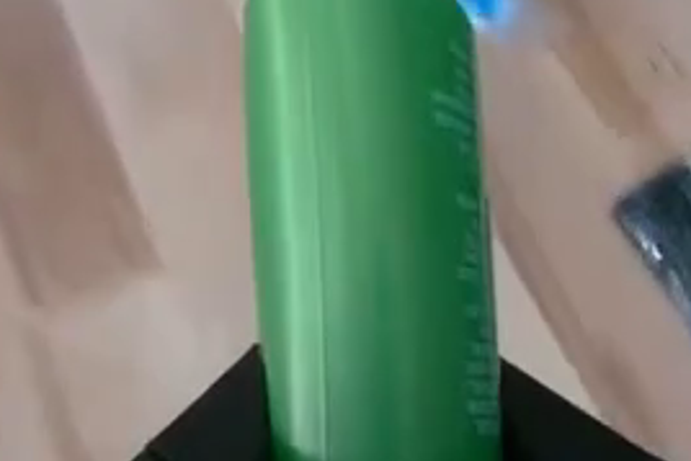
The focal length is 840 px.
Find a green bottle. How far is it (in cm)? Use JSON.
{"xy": [362, 112], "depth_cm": 7.9}
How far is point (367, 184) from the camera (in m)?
0.08
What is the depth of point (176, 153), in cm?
24.5
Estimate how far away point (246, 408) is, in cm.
8.4
